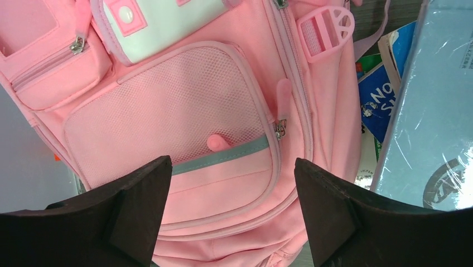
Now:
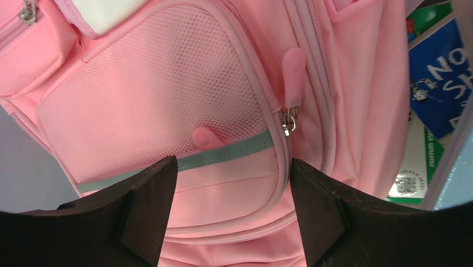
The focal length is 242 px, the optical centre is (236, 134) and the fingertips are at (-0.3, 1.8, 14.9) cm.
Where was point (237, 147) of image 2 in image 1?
[242, 148]
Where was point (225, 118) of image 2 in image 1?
[233, 127]
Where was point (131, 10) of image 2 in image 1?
[163, 47]
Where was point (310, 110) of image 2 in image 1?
[295, 122]
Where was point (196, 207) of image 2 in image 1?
[205, 200]
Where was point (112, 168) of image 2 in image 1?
[127, 172]
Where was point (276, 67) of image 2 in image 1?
[270, 91]
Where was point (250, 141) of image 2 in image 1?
[251, 144]
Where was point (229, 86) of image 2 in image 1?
[238, 104]
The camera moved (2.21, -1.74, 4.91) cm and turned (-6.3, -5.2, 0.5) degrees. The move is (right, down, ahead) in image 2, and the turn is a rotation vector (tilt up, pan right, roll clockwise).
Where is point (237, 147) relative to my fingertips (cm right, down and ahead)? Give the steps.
Match in image 1: (242, 148)
Lens distortion: small
Corrected for the turn = (242, 148) rotated by (6.3, 5.2, -0.5) degrees = (264, 121)
Disparity in x = 264 - 237 = 27 px
Pixels from centre = 264 - 236 = 28 px
Depth = (focal length * move right - pixels from centre * move ahead) / disparity = (242 * 2.21 - 28 * 4.91) / 27 = (534.82 - 137.48) / 27 = 397.34 / 27 = 14.7 cm
Right of the camera = (x - centre x) * depth / focal length = (237 - 236) * 14.7 / 242 = 0.1 cm
Down from the camera = (y - centre y) * depth / focal length = (147 - 134) * 14.7 / 242 = 0.8 cm
From the fingertips = (right, down, depth) - fingertips = (0.1, 0.8, 14.7) - (-0.3, 1.8, 14.9) = (0.4, -1.0, -0.2) cm
Would closing now pinch that exact spot? maybe
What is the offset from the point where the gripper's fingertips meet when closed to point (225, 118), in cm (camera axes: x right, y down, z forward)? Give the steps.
Match in image 1: (233, 127)
Lens distortion: small
Corrected for the turn = (233, 127) rotated by (6.3, 5.2, -0.5) degrees = (255, 100)
Disparity in x = 255 - 225 = 30 px
Pixels from centre = 255 - 236 = 19 px
Depth = (focal length * move right - pixels from centre * move ahead) / disparity = (242 * 2.21 - 19 * 4.91) / 30 = (534.82 - 93.29) / 30 = 441.53 / 30 = 14.7 cm
Right of the camera = (x - centre x) * depth / focal length = (225 - 236) * 14.7 / 242 = -0.7 cm
Down from the camera = (y - centre y) * depth / focal length = (118 - 134) * 14.7 / 242 = -1.0 cm
From the fingertips = (right, down, depth) - fingertips = (-0.7, -1.0, 14.7) - (-0.3, 1.8, 14.9) = (-0.4, -2.8, -0.2) cm
Would closing now pinch that exact spot? no
